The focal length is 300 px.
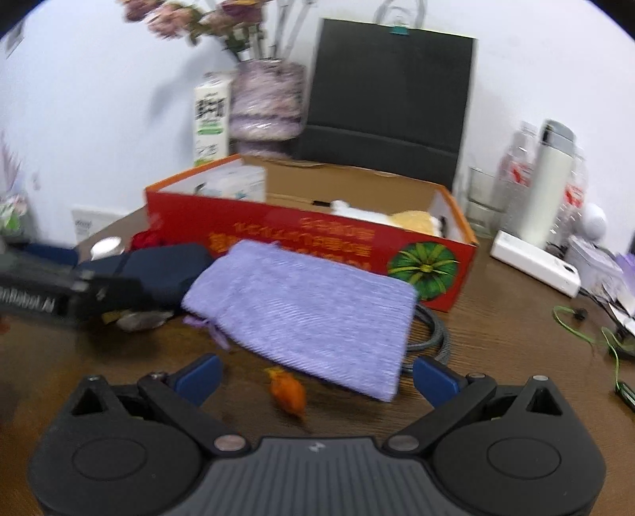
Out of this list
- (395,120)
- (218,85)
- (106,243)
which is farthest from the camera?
(218,85)

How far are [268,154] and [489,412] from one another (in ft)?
1.661

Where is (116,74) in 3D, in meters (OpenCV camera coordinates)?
(-0.591, -0.620, 0.538)

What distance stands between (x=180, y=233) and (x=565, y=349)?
0.423 meters

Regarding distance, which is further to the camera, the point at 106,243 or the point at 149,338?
the point at 106,243

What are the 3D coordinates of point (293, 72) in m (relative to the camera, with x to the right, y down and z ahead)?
(-0.042, -0.359, 0.401)

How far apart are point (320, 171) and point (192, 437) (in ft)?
1.434

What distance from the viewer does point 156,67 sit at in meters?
0.516

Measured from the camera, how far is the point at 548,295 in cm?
30.9

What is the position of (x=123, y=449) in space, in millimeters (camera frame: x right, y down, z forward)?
(-41, 34, 45)

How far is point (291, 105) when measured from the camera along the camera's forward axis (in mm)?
435

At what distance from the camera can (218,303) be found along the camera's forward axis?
187 millimetres

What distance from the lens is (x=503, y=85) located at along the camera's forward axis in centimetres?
38.0

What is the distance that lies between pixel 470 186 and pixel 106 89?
3.315ft

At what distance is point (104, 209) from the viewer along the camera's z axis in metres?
0.811

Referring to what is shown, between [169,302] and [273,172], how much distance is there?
330 millimetres

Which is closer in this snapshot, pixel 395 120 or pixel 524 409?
pixel 524 409

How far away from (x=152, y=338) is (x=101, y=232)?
0.267 metres

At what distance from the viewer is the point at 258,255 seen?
0.721ft

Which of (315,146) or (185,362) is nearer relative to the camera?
(185,362)

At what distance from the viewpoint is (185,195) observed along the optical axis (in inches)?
9.93

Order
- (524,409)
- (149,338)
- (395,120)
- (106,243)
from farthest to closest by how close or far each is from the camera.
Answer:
1. (395,120)
2. (106,243)
3. (149,338)
4. (524,409)

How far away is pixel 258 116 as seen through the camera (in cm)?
42.6
